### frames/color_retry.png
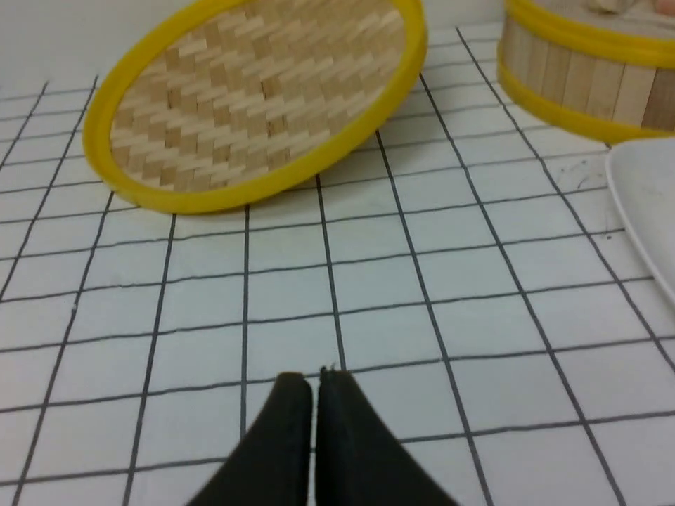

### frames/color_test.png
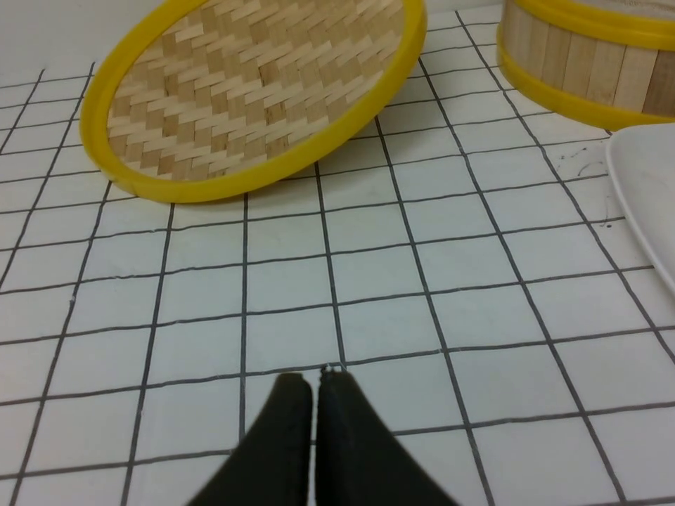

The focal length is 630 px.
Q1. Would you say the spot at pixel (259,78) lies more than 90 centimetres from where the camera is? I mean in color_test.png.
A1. No.

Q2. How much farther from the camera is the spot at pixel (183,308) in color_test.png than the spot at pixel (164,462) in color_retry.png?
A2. 7 centimetres.

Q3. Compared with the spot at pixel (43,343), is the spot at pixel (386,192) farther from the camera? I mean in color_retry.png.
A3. Yes.

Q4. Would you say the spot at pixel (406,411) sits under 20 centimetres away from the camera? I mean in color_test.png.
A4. No.

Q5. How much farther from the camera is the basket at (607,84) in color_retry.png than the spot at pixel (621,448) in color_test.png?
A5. 16 centimetres.

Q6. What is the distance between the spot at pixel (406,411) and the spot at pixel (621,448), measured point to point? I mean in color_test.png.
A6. 9 centimetres.

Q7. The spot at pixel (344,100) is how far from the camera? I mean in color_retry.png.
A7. 44 centimetres.

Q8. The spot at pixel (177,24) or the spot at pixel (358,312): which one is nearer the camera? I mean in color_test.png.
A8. The spot at pixel (358,312).

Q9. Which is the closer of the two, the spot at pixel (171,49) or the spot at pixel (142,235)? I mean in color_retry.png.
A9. The spot at pixel (142,235).

